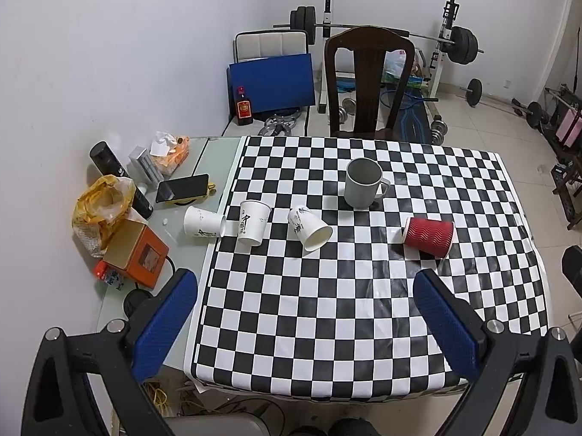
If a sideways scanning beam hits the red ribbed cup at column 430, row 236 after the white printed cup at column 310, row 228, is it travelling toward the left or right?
Right
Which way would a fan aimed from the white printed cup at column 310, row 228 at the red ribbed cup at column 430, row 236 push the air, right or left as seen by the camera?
Right
